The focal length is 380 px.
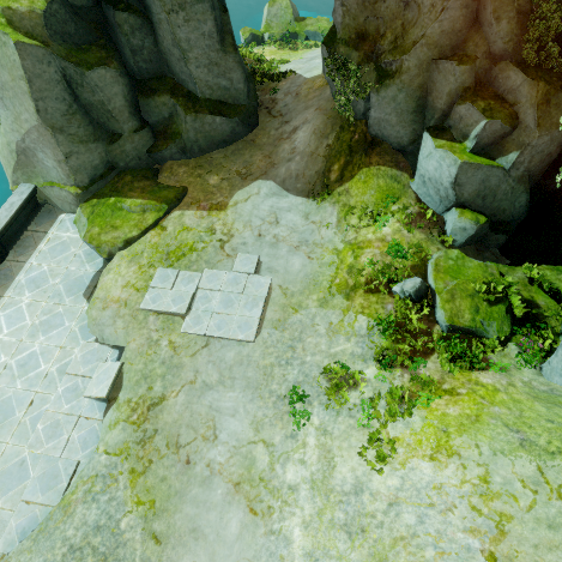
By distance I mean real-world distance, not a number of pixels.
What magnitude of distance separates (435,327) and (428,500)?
5.02m

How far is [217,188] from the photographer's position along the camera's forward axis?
15.9 meters

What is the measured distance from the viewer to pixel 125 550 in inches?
385

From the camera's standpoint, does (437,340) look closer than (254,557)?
No

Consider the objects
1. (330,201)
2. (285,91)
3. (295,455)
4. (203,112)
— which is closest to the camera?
(295,455)

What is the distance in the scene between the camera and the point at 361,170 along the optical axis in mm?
13369

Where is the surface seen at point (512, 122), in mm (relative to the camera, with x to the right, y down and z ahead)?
(6418, -4384, 9896)

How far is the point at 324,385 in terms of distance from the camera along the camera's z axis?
36.1 feet

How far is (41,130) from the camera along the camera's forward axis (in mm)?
14564

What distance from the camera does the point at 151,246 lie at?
14.7 m

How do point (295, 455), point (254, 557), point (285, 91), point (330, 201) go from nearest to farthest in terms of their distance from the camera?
point (254, 557)
point (295, 455)
point (330, 201)
point (285, 91)

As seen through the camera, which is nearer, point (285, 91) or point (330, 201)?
point (330, 201)

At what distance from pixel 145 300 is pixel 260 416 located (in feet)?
18.0

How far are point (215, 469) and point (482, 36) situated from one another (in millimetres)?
13845

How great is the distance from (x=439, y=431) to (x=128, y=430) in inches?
327

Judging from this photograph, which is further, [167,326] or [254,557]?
[167,326]

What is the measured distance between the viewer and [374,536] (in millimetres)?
7563

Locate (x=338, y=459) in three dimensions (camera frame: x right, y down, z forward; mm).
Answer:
(1414, 4254, 9249)

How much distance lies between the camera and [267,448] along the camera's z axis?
10291mm

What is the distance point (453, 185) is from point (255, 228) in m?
7.13

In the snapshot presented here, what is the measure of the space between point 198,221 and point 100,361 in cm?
589

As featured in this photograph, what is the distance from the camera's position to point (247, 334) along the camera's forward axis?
39.8 feet

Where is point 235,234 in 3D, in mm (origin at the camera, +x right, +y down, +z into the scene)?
(-1642, -1771, 14524)
